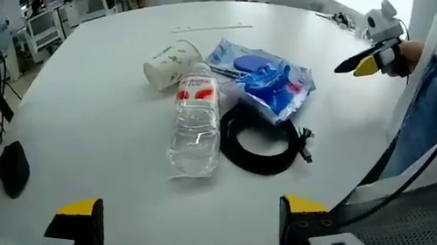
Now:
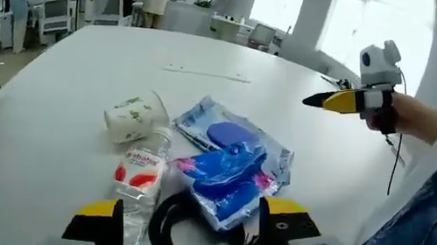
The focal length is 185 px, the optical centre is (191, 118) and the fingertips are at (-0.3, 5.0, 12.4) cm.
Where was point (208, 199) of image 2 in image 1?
[260, 98]
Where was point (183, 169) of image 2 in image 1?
[231, 82]
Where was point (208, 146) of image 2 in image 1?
[240, 73]
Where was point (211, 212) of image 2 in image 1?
[267, 106]
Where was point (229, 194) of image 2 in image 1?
[273, 96]
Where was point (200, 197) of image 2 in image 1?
[254, 96]
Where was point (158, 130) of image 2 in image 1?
[198, 65]
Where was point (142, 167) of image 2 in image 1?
[199, 86]
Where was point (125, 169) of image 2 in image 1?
[187, 91]
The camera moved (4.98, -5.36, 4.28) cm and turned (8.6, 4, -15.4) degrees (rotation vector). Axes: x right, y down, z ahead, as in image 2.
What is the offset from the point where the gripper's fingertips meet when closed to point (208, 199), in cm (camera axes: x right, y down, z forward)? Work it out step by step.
Same point in image 1: (260, 98)
Lens distortion: too large to triangulate
Depth by eye: about 17.7 cm
Right of the camera: about 1.8 cm
Down from the camera: about 8.4 cm
From the fingertips = (right, down, depth) - fingertips = (1.8, 8.4, 17.7) - (-0.3, 5.0, 12.4) = (2.1, 3.4, 5.3) cm
If I closed now, would that point be between the fingertips? no
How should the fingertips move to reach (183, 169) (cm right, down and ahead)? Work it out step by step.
Same point in image 1: (231, 82)
Lens distortion: small
With the camera's turn undone = (231, 82) rotated by (-8.6, -4, 15.4) degrees = (222, 120)
Shift in y = 120 - 169 = -49 px
Pixels from centre = 120 - 118 = 2 px
Depth = (focal length * move down - pixels from centre * move ahead) / shift = (185 * (-5.36) - 2 * 4.28) / (-49) = (-991.6 - 8.56) / (-49) = -1000.16 / (-49) = 20.4 cm
Right of the camera = (x - centre x) * depth / focal length = (183 - 191) * 20.4 / 185 = -0.9 cm
Down from the camera = (y - centre y) * depth / focal length = (169 - 118) * 20.4 / 185 = 5.6 cm
From the fingertips = (right, down, depth) - fingertips = (-0.9, 5.6, 20.4) - (-0.3, 5.0, 12.4) = (-0.6, 0.6, 8.0) cm
If I closed now, would that point be between the fingertips? no
